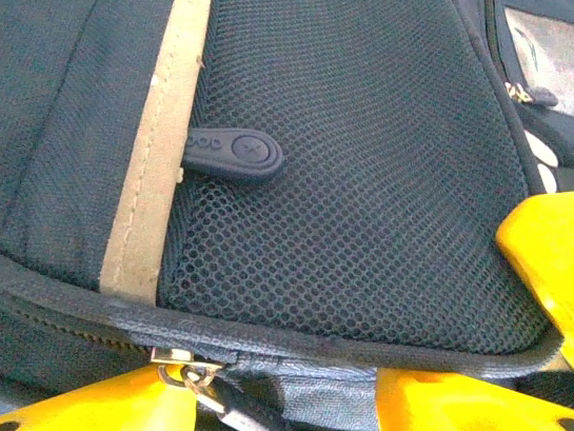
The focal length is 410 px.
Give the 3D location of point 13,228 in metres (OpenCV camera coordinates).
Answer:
(-0.050, 0.002, 0.074)

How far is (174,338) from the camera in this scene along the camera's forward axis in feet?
0.232

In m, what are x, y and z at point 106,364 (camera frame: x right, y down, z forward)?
(-0.036, 0.030, 0.081)

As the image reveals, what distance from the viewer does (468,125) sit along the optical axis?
0.128m

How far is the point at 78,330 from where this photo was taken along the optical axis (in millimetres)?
70

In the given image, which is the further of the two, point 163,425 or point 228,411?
point 228,411

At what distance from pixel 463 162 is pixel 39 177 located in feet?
0.358

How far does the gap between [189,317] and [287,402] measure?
0.049 meters

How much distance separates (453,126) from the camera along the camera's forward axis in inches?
5.03

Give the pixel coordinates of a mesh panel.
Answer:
[357, 181]

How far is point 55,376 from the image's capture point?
0.083 m

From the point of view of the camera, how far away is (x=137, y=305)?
0.227 ft

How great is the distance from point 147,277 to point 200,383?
2.6cm

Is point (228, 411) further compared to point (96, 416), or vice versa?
point (228, 411)

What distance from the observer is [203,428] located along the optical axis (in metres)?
0.103

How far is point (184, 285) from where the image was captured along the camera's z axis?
0.076 metres
